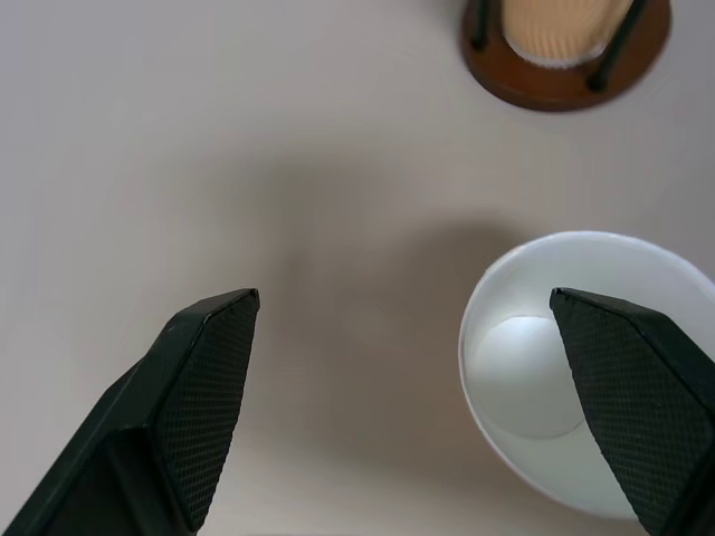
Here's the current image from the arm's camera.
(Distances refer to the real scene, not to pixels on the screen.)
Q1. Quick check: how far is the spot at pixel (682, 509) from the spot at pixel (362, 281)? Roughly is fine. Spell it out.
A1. One hundred fifty-three millimetres.

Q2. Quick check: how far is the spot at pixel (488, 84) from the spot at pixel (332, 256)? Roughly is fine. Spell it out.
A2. One hundred twenty millimetres.

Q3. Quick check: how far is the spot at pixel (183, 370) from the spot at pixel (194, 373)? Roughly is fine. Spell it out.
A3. Three millimetres.

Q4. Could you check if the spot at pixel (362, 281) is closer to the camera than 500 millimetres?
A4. Yes.

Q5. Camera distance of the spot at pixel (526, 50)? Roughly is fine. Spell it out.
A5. Two hundred fifteen millimetres.

